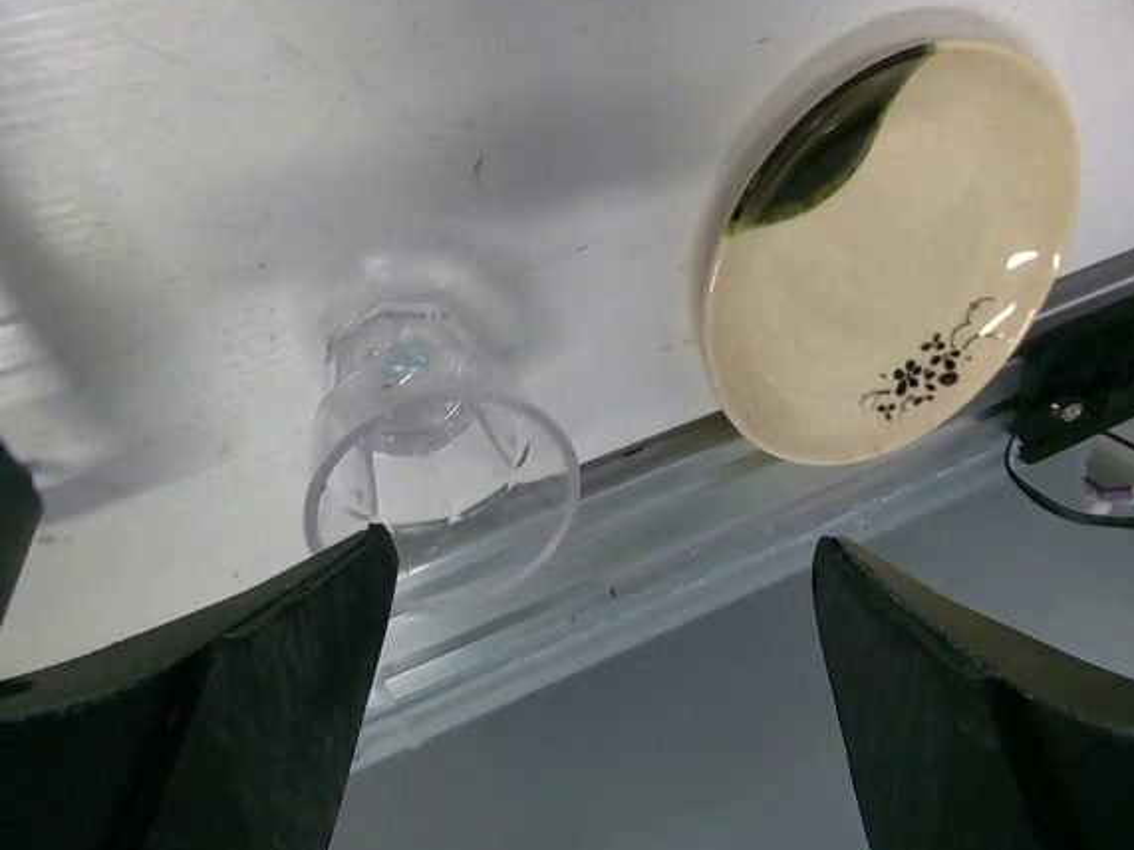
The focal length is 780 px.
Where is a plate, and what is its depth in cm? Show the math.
Pixel: (894, 243)
Edges: (761, 447), (1022, 55)
Size in pixels = sqrt((1022 - 761)^2 + (447 - 55)^2) = 471 px
Actual size: about 15.1 cm
Depth = focal length * actual size / size in pixels = 780 * 15.1 / 471 = 25.0 cm
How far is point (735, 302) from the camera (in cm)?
25.9
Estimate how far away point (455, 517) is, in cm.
27.3
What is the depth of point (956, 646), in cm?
8.9
